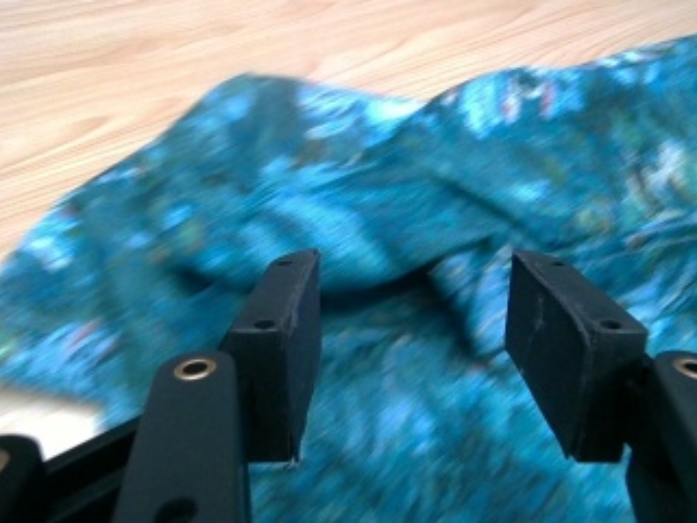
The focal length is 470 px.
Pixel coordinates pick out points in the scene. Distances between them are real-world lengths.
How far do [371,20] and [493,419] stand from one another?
0.875 ft

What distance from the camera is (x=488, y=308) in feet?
0.560

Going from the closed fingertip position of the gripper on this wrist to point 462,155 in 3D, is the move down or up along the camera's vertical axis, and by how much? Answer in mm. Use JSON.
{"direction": "up", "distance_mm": 57}

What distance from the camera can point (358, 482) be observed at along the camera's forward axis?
13.8cm

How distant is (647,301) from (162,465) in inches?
7.57

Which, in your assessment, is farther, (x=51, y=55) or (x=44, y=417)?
(x=51, y=55)

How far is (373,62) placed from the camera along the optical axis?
0.280 m

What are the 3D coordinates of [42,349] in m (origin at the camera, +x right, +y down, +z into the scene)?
(-0.103, 0.030, 0.163)

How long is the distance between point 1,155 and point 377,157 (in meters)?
0.170

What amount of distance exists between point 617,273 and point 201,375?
7.00 inches

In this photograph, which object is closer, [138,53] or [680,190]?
[680,190]

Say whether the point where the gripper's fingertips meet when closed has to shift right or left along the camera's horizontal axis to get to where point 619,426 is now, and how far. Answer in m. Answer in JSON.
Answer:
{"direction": "right", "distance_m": 0.027}

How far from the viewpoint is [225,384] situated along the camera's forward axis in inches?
2.58

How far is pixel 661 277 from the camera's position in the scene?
18.7cm

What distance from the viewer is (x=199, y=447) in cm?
5.4

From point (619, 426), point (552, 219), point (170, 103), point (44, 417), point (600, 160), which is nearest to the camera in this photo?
point (619, 426)

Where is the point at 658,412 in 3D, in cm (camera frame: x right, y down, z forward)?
(4.2, 2.0, 6.1)

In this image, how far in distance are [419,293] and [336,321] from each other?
0.034 meters

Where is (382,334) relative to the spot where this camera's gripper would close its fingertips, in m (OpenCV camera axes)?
(-0.002, 0.018, 0.056)

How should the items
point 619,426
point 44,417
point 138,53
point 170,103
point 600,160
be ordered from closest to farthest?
1. point 619,426
2. point 44,417
3. point 600,160
4. point 170,103
5. point 138,53

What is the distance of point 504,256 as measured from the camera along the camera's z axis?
7.37 inches

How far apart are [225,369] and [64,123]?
220 mm

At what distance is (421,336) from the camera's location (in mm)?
169

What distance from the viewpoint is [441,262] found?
0.182m

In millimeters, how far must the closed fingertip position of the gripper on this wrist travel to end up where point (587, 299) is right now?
44

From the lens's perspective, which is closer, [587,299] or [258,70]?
[587,299]

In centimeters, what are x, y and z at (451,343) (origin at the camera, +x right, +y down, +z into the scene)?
(3.7, 2.9, 16.7)
